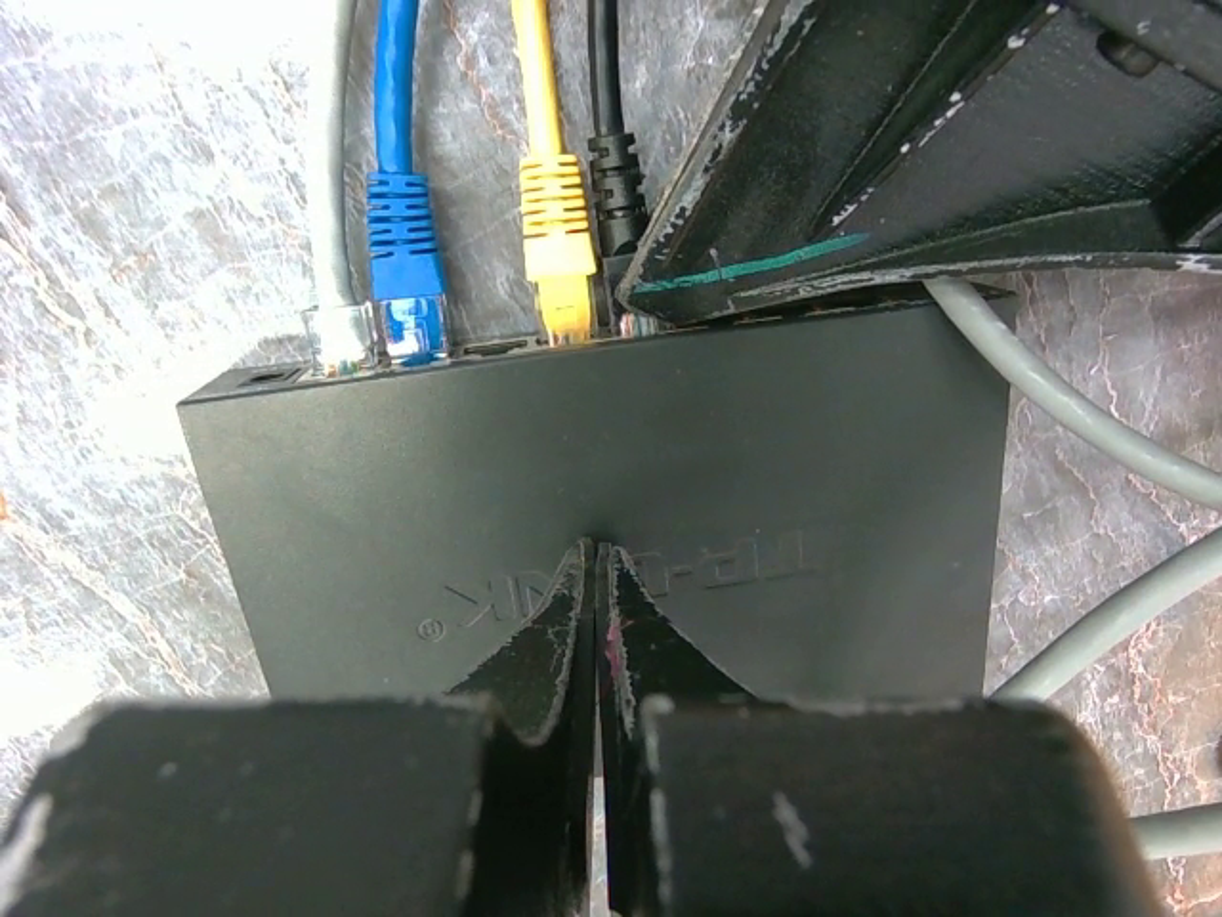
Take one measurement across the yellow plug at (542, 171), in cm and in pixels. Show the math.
Actual size: about 1.1 cm
Endpoints: (520, 173), (577, 168)
Size in pixels = sqrt((577 - 520)^2 + (173 - 168)^2) = 57 px
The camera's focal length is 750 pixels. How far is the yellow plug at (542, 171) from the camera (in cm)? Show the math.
Distance = focal length * actual size / size in pixels = 750 * 1.1 / 57 = 14.5 cm
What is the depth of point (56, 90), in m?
0.134
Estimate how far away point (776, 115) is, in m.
0.105
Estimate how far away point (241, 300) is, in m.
0.151
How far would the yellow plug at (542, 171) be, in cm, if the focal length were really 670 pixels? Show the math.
Distance = focal length * actual size / size in pixels = 670 * 1.1 / 57 = 12.9 cm
